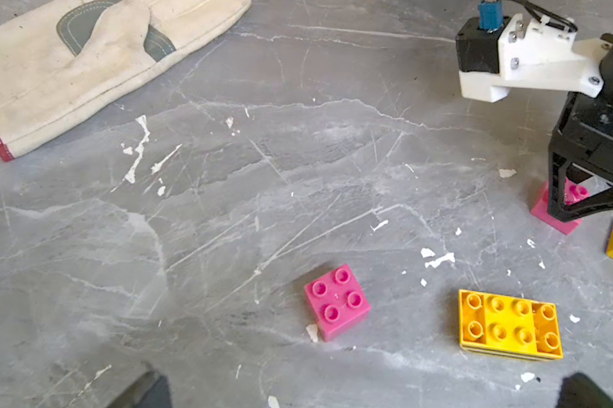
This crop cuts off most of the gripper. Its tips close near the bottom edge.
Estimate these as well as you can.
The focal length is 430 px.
What direction, left or right, puts the gripper in line with the pink square brick?
A. right
B. left
B
By how much should the gripper move forward to bring its tips level with the pink square brick?
A. 8.2 inches
B. 5.2 inches
B
